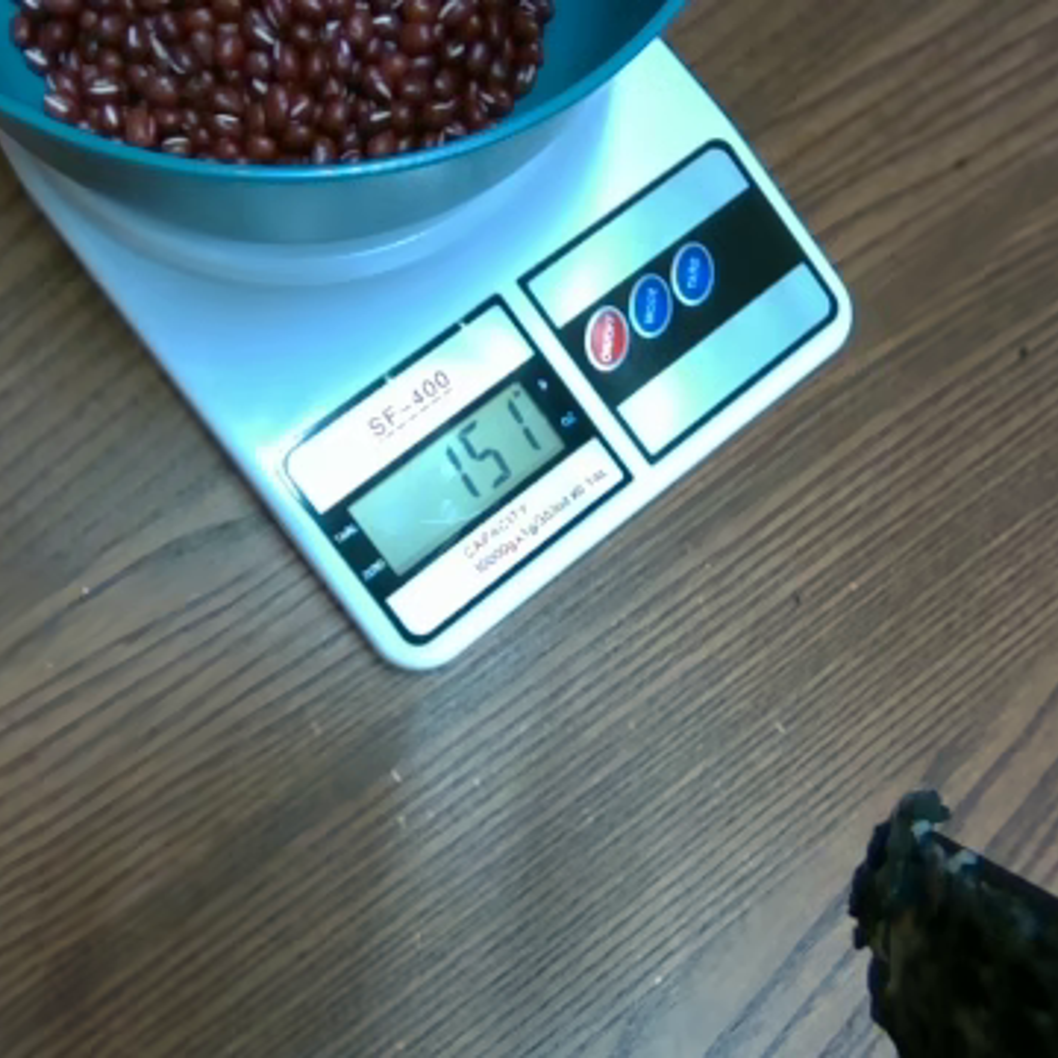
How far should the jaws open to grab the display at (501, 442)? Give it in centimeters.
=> around 2.1 cm
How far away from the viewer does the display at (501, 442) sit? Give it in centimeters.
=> around 22.8 cm
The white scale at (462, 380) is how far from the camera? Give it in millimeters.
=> around 227 mm
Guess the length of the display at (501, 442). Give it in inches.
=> around 2.0 in
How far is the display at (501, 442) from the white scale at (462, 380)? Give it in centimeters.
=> around 1.7 cm
